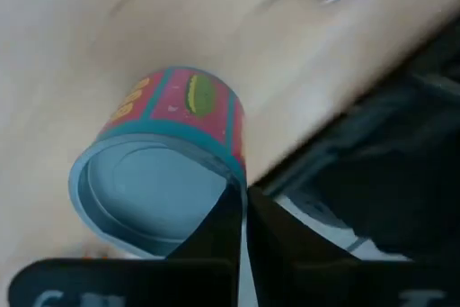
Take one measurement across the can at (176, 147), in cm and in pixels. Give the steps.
Physical span: about 8.4 cm
Edges: (87, 225), (236, 96)
Apparent span = sqrt((236 - 87)^2 + (225 - 96)^2) = 197 px
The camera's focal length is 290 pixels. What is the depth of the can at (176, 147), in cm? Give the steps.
Distance = focal length * physical span / apparent span = 290 * 8.4 / 197 = 12.4 cm
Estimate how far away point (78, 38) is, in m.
0.139
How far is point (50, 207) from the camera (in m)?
0.186
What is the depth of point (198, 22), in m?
0.150
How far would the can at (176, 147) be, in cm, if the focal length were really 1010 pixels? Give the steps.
Distance = focal length * physical span / apparent span = 1010 * 8.4 / 197 = 43.1 cm
